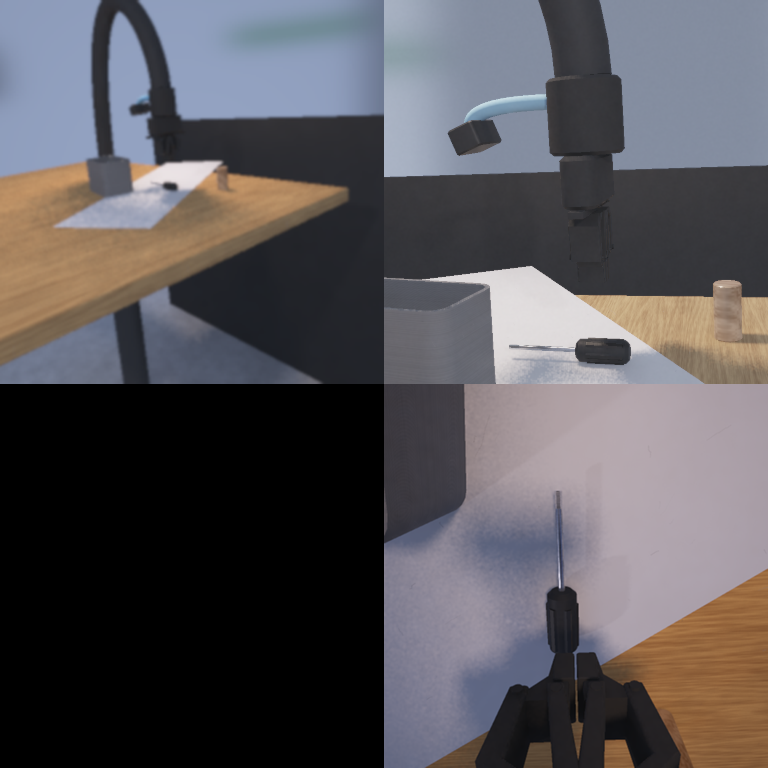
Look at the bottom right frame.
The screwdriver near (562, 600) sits 19 centimeters from the camera.
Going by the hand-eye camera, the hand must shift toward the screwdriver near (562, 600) up.
